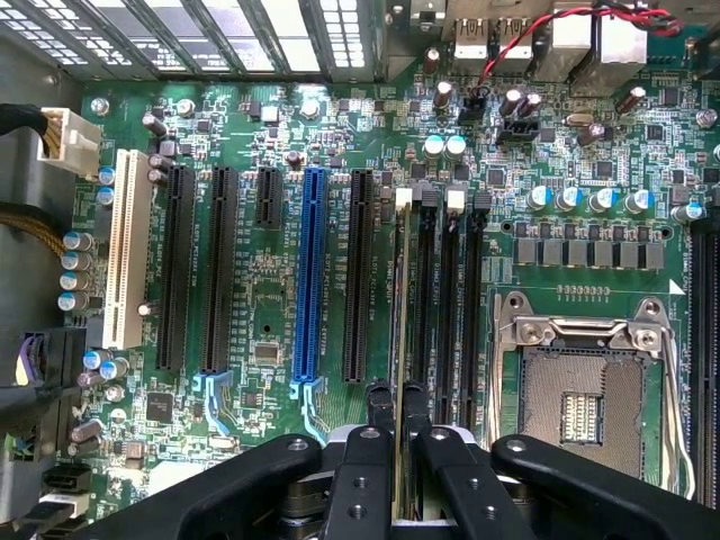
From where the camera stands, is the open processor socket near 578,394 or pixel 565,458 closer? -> pixel 565,458
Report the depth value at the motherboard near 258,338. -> 19.6 cm
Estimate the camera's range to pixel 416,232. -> 19.0 cm
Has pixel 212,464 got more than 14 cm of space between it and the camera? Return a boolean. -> true
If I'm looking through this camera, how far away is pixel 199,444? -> 19.5 cm
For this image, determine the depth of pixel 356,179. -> 18.8 cm
